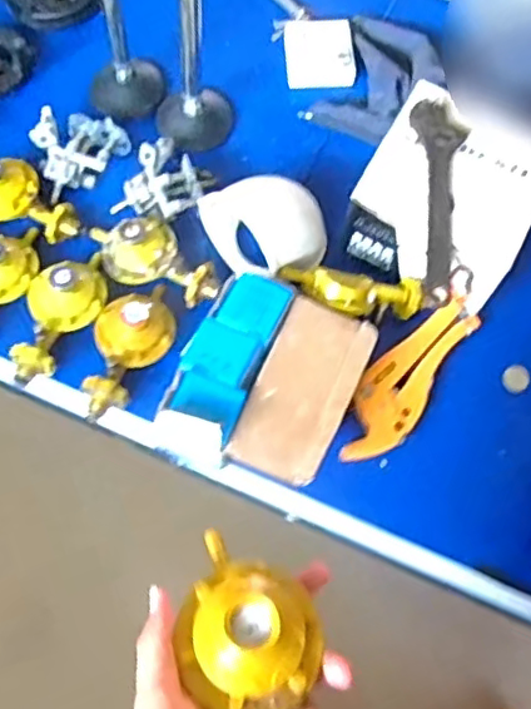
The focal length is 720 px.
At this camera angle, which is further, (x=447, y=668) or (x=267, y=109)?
(x=447, y=668)

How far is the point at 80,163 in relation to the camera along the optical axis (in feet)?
2.871

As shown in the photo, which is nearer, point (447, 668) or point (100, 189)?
point (100, 189)

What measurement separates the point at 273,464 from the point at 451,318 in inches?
10.81

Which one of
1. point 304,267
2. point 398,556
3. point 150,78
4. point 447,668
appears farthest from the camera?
point 447,668

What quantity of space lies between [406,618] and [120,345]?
0.967 meters

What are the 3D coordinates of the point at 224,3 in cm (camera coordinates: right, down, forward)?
(-5.8, -49.7, 102.1)

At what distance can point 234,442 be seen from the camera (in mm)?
690

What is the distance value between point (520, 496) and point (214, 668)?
50.5 cm

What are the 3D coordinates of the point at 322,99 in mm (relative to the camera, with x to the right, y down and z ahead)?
(75, -335, 952)

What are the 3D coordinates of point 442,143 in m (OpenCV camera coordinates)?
(0.192, -0.228, 0.786)

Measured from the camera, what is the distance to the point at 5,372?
794 millimetres

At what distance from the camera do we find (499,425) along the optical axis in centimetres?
80.1

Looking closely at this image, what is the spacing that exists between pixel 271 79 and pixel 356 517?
598 mm

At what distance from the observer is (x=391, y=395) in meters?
0.770

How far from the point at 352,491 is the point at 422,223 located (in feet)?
0.949

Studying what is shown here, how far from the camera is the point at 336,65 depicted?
0.961 metres

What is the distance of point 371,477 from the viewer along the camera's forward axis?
758 millimetres

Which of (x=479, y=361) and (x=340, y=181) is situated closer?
(x=479, y=361)

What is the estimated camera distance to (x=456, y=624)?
1396mm

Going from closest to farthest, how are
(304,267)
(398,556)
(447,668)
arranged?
(398,556), (304,267), (447,668)

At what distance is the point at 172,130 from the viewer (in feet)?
2.967

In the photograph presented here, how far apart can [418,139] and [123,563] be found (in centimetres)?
164.9
